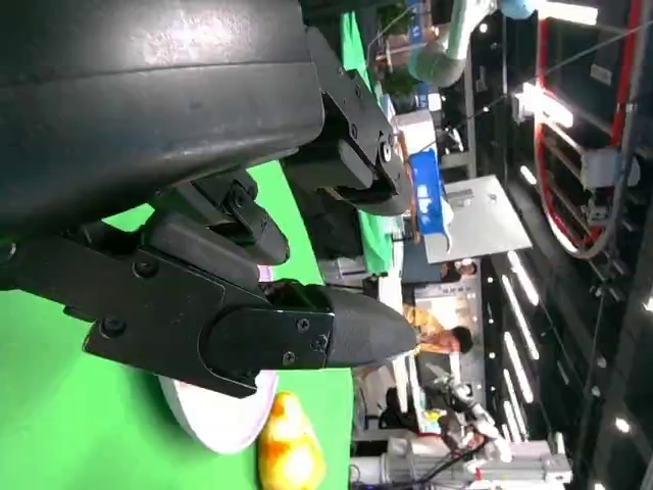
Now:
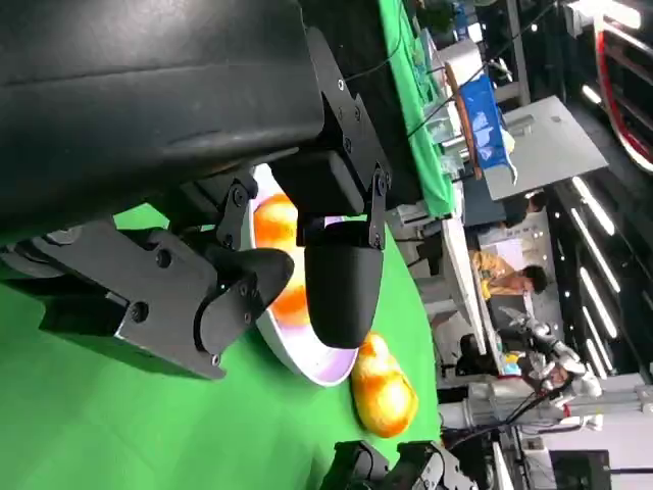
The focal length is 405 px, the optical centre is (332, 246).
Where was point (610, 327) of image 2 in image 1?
[527, 392]
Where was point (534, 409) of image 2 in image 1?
[448, 470]
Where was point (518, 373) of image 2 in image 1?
[438, 431]
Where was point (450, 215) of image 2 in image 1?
[386, 274]
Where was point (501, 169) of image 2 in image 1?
[438, 237]
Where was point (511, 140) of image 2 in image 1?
[450, 212]
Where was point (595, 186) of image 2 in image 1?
[524, 258]
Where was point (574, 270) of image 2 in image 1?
[499, 334]
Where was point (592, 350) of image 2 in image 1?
[508, 412]
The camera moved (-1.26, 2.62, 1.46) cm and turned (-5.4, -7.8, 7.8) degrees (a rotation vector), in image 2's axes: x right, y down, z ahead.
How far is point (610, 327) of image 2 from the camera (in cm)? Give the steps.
In image 1: (527, 392)
Lens distortion: small
With the camera's turn undone = (527, 392) rotated by (5.4, 7.8, -7.8) degrees = (610, 327)
Disparity in x = 610 − 610 = 0 px, too small to triangulate
Depth ≈ 496.5 cm
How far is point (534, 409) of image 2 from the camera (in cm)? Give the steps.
In image 1: (448, 470)
Lens distortion: small
With the camera's turn undone = (448, 470) rotated by (5.4, 7.8, -7.8) degrees = (531, 412)
Disparity in x = 531 − 534 = -3 px, too small to triangulate
Depth ≈ 222.1 cm
